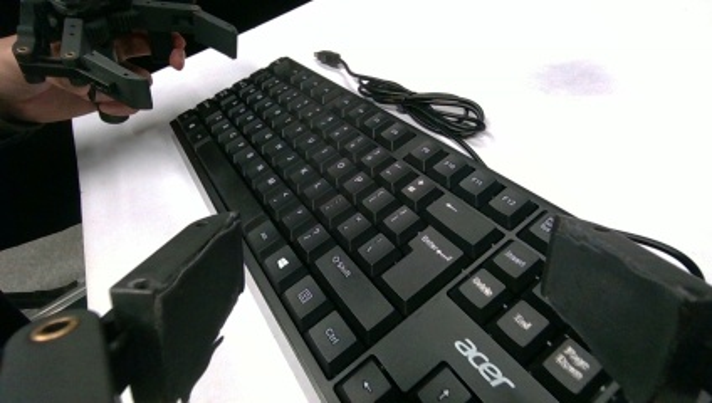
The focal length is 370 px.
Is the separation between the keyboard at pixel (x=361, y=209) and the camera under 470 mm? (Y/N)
Y
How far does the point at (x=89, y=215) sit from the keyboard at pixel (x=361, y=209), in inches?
9.0 in
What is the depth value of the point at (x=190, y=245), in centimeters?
7.4 cm
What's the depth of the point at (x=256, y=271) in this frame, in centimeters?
18.6 cm
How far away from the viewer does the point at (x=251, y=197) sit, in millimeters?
221 mm
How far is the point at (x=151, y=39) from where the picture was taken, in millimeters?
316 mm
